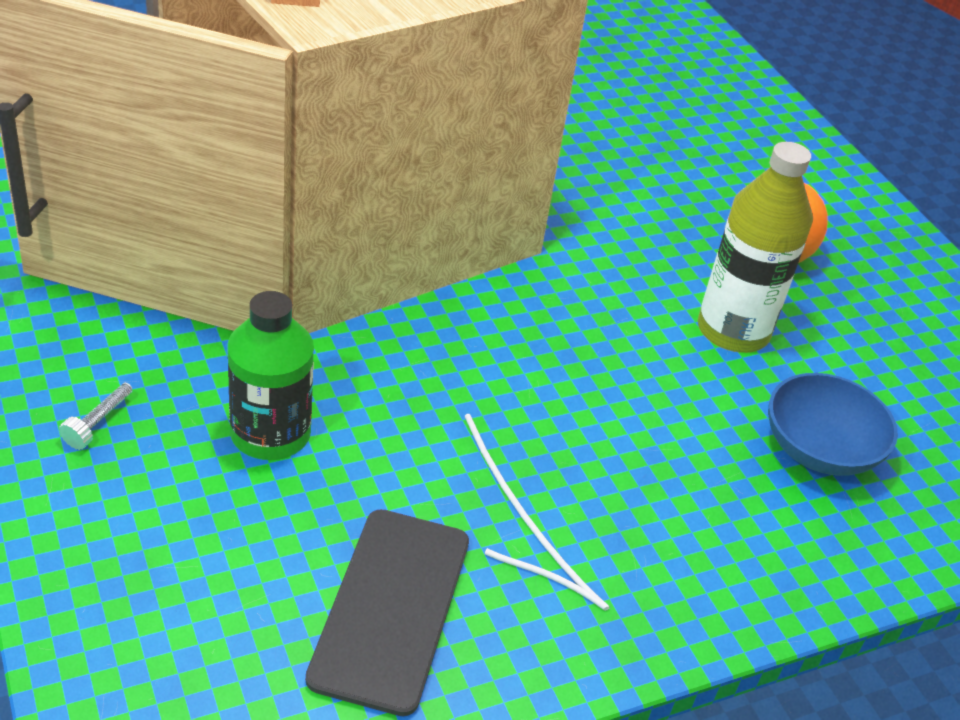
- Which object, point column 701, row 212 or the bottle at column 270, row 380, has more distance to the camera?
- point column 701, row 212
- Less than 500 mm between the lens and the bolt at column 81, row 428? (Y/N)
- N
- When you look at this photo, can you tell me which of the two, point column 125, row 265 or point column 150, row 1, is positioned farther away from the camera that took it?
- point column 150, row 1
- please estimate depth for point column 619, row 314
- about 1155 mm
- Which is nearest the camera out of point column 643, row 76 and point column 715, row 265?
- point column 715, row 265
